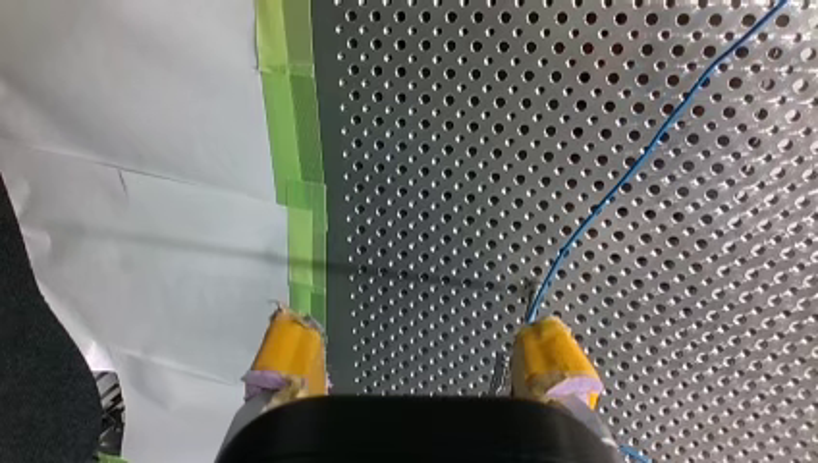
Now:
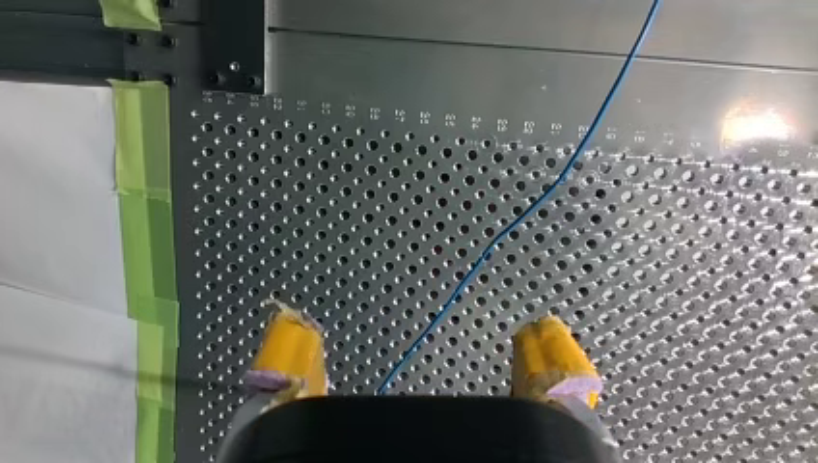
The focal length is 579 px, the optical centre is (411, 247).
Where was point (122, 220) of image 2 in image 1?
[266, 101]
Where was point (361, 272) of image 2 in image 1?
[519, 140]
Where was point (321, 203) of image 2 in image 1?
[474, 63]
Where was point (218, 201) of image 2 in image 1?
[363, 72]
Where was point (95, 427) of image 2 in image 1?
[250, 314]
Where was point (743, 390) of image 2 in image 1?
out of view
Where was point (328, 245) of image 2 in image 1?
[482, 112]
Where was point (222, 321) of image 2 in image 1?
[371, 202]
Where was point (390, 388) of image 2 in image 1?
[549, 266]
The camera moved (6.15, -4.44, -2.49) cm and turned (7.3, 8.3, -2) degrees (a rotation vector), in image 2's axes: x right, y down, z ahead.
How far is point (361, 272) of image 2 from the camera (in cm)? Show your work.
Same point in image 1: (519, 140)
Lens distortion: small
Corrected for the turn = (519, 140) rotated by (-7.3, -8.3, 2) degrees = (435, 218)
Parallax in x = 435 - 361 = 74 px
Pixels from centre = 435 - 411 = 24 px
Depth = (focal length * move right - pixels from centre * move ahead) / parallax = (579 * 6.15 - 24 * (-2.49)) / 74 = (3560.85 - (-59.76)) / 74 = 3620.61 / 74 = 48.9 cm
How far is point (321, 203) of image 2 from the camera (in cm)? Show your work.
Same point in image 1: (474, 63)
Lens distortion: small
Corrected for the turn = (474, 63) rotated by (-7.3, -8.3, 2) degrees = (394, 143)
Parallax in x = 394 - 321 = 73 px
Pixels from centre = 394 - 411 = -17 px
Depth = (focal length * move right - pixels from centre * move ahead) / parallax = (579 * 6.15 - (-17) * (-2.49)) / 73 = (3560.85 - 42.33) / 73 = 3518.52 / 73 = 48.2 cm
